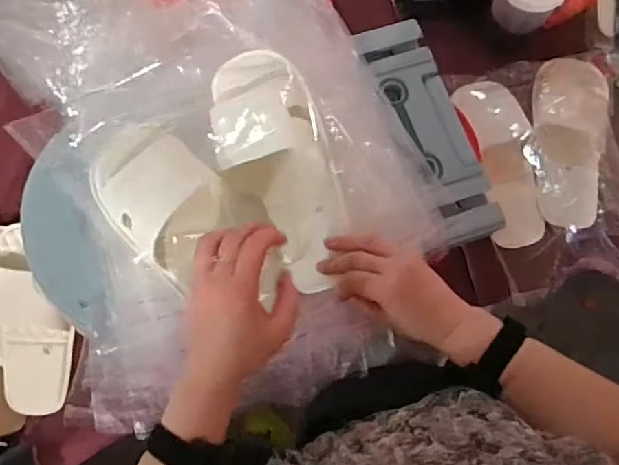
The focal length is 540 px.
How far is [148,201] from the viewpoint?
0.57 metres

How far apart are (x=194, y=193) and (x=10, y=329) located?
428 millimetres

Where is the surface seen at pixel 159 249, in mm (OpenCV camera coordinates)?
(-157, 18, 570)

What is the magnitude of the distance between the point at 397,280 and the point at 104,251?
0.31 m

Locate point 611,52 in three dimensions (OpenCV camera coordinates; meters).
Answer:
(0.522, -0.310, 0.934)

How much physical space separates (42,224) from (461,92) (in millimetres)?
663

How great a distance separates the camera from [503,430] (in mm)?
383

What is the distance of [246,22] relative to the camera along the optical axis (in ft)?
2.08

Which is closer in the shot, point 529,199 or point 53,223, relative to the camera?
point 53,223

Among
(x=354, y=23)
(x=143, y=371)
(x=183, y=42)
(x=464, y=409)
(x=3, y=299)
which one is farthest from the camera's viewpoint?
(x=354, y=23)

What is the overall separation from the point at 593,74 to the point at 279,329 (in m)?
0.77

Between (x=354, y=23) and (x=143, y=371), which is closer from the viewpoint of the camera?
(x=143, y=371)

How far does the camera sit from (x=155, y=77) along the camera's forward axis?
63.9 cm

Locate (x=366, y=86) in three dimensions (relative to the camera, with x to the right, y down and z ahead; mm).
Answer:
(66, -167, 619)

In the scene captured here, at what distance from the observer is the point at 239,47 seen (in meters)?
0.64

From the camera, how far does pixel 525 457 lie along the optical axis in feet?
1.12

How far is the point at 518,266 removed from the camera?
82.2 centimetres

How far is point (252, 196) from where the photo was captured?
61.2cm

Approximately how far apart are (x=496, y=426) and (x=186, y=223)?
0.36 metres

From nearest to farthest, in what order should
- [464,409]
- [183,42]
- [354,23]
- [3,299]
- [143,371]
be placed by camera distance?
[464,409] < [143,371] < [183,42] < [3,299] < [354,23]

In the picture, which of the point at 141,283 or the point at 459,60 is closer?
the point at 141,283

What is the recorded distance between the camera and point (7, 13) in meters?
0.84

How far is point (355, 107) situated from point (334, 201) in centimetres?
10.8
